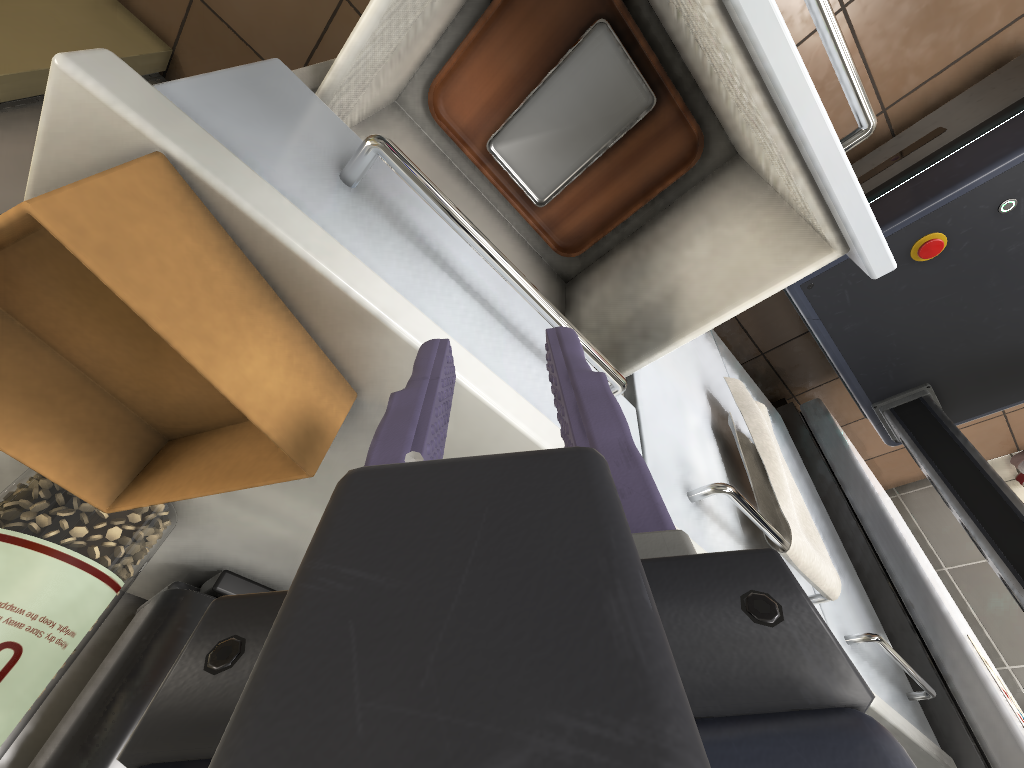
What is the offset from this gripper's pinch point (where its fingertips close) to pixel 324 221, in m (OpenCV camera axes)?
(-0.087, -0.068, 0.048)

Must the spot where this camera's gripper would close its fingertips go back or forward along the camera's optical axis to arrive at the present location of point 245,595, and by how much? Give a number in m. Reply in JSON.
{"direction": "back", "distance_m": 0.105}

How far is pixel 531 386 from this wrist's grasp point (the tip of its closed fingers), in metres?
0.12

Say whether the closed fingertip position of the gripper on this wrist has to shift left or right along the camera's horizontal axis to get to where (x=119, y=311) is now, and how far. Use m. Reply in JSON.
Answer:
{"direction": "left", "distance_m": 0.187}

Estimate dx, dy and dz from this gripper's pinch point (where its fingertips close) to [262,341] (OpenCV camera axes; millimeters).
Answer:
(-102, -6, 20)

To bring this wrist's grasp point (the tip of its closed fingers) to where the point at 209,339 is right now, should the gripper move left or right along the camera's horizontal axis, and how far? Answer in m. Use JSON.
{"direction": "left", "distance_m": 0.109}

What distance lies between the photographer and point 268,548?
0.38m

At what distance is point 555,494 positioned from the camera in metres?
0.04

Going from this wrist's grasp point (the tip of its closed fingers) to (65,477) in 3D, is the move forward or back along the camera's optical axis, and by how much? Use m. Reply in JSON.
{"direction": "forward", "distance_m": 0.064}

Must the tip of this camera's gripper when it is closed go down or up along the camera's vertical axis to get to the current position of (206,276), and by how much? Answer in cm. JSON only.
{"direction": "up", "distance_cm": 3.0}

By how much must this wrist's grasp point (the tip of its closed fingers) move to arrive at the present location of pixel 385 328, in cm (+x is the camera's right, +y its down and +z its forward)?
(-5.5, -1.4, 4.0)

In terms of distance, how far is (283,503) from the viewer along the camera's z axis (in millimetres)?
326

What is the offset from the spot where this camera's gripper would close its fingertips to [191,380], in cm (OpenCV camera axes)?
(-17.2, 1.0, 7.5)

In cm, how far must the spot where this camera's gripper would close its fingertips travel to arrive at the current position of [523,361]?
12.7

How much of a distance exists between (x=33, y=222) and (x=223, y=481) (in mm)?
127

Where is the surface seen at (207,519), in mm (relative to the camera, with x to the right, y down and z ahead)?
(-246, 110, 356)

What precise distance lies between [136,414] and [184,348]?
162 millimetres

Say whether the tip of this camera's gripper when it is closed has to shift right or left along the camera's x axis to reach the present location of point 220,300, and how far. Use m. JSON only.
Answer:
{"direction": "left", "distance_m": 0.110}

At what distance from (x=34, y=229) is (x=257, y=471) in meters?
0.14

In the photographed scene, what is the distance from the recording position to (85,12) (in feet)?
2.48
